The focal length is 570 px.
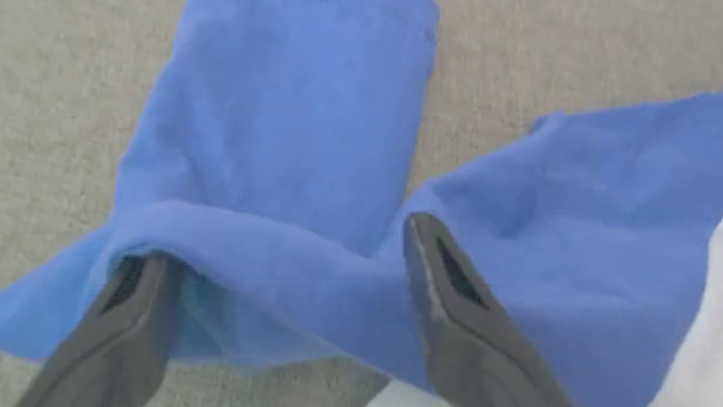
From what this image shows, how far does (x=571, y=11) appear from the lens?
281 mm

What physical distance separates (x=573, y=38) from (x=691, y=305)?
0.131m

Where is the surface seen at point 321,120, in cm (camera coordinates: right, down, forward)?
(-1.5, -3.1, 21.4)

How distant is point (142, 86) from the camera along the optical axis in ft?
0.692

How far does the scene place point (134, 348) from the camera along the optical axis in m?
0.077

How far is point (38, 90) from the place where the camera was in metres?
0.202

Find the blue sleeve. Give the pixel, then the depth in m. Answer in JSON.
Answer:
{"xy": [298, 92], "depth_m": 0.218}

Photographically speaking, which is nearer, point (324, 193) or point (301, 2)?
point (324, 193)

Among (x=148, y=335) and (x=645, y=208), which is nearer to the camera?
(x=148, y=335)

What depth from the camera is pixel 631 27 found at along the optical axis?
284mm

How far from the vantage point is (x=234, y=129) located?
200 mm

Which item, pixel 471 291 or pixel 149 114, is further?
pixel 149 114

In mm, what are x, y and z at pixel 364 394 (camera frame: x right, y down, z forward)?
(1, 61, 185)

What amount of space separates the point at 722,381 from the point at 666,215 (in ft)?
0.210

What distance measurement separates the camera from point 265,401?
0.177 m

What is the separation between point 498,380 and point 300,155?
0.141 meters

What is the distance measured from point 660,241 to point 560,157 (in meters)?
0.048

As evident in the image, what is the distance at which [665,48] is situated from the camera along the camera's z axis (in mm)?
282
